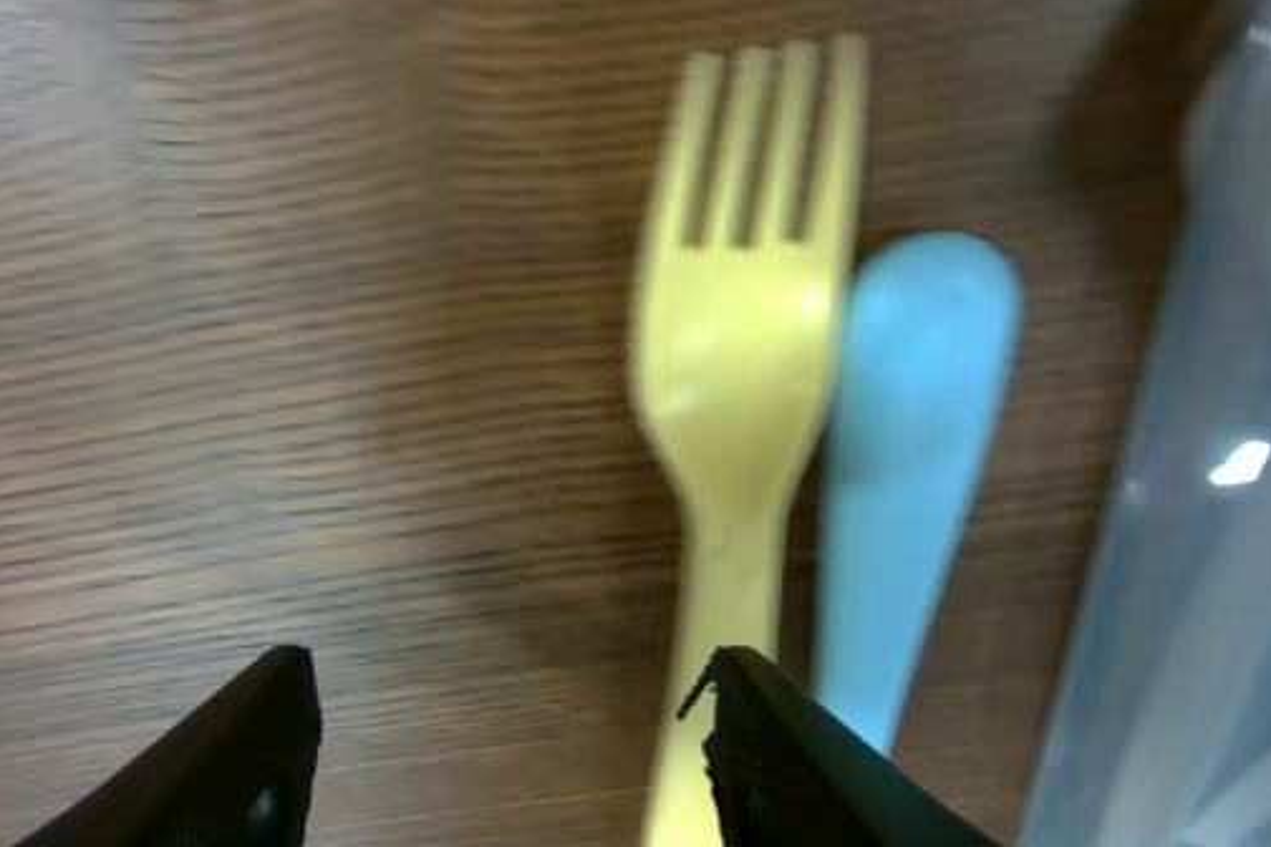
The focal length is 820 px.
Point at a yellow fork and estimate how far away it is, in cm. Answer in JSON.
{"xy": [747, 250], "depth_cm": 10.1}
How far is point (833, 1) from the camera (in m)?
0.093
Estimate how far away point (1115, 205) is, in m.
0.104
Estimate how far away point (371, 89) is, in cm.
9.7
